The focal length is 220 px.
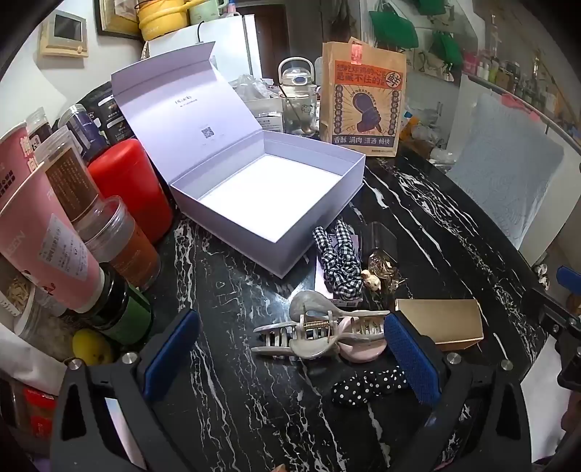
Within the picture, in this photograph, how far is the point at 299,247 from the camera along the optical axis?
10.02 inches

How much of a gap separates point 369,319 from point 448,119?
2.328 m

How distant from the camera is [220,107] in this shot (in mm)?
352

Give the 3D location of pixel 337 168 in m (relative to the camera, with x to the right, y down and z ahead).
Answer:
(0.083, -0.134, 0.363)

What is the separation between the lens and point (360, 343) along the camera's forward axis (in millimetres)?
173

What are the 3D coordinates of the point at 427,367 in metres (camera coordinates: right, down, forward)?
(0.051, 0.045, 0.061)

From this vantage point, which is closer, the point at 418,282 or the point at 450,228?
the point at 418,282

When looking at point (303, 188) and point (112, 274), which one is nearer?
point (112, 274)

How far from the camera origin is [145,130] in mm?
274

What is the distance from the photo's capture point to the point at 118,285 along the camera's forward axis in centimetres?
17.9

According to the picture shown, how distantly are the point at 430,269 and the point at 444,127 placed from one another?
2.205m

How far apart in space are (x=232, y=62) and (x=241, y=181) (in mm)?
832

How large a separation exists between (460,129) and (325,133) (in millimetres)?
1573

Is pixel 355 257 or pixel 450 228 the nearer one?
pixel 355 257

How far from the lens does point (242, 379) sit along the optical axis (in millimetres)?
181

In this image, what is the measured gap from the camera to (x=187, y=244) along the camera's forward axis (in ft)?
0.978

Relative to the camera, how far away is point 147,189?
0.260m
